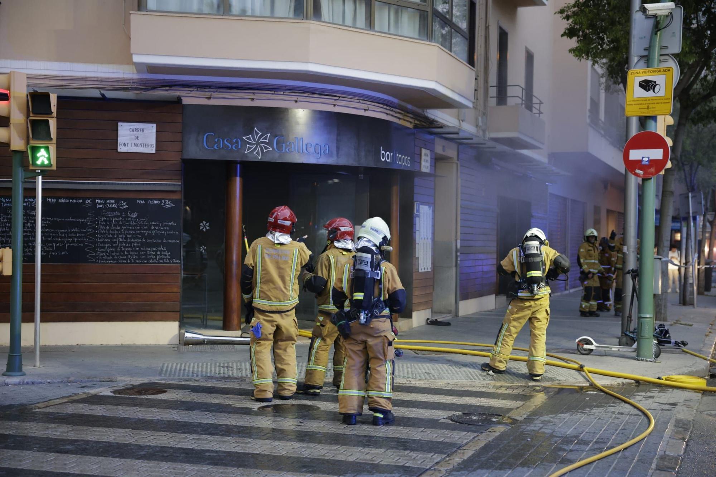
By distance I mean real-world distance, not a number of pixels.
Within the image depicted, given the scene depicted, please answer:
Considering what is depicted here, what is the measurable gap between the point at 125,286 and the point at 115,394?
3.87 meters

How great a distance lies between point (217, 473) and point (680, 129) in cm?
1427

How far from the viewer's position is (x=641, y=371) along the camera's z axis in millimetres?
10086

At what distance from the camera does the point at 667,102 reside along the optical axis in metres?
10.5

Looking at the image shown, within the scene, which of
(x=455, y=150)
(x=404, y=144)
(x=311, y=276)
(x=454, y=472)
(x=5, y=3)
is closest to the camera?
(x=454, y=472)

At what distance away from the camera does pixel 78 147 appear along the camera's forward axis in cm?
1178

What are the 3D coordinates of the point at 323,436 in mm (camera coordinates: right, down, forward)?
(-281, 1592, 6562)

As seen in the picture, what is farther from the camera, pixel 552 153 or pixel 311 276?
pixel 552 153

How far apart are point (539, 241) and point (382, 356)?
3.30m

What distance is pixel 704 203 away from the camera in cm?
3388

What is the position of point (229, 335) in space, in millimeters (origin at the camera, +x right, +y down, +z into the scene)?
(-1949, 1473, 12391)

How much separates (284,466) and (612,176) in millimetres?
28109

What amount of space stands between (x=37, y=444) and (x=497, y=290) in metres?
15.3

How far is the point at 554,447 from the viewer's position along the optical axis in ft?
20.6

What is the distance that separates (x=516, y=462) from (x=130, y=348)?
23.6 ft

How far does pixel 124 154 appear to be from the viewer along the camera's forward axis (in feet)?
39.0

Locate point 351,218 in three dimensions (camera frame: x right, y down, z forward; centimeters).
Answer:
(-11, -36, 1427)

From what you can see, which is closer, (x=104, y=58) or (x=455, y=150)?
(x=104, y=58)

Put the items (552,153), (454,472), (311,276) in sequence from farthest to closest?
1. (552,153)
2. (311,276)
3. (454,472)

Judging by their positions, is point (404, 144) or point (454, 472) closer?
point (454, 472)

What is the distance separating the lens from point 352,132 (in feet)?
41.9

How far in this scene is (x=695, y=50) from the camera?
1573 centimetres

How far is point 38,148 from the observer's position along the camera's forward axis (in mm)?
9156
